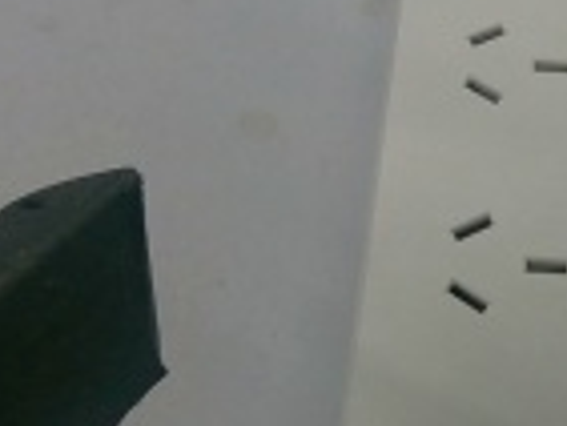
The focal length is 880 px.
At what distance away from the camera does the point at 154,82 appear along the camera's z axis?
220 mm

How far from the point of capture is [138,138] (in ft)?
0.704

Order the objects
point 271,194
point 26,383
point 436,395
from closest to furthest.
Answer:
point 26,383 → point 436,395 → point 271,194

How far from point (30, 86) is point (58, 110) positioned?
1.0 cm

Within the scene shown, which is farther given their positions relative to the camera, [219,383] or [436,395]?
[219,383]

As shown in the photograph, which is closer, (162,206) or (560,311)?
(560,311)

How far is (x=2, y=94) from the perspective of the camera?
0.741 ft

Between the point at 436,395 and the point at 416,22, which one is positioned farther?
the point at 416,22

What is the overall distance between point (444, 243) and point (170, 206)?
69mm

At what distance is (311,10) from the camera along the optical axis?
22.1cm

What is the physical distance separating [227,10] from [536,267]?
0.109m

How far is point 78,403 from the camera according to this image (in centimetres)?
8.5

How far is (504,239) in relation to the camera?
0.534ft

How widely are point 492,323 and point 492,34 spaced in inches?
2.50

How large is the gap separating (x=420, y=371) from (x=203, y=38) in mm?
107

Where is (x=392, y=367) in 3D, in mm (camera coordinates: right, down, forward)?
(20, 27, 158)

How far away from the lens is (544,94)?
17.3 centimetres

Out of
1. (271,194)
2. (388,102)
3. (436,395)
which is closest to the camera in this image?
(436,395)

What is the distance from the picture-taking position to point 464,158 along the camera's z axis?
6.74 inches

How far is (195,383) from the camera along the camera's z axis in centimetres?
18.9

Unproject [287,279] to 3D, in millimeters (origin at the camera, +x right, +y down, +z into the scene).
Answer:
(2, 14, 194)

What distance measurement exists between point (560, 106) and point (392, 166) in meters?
0.037

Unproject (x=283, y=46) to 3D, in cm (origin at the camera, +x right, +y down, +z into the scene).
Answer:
(0.0, -4.1, 21.8)
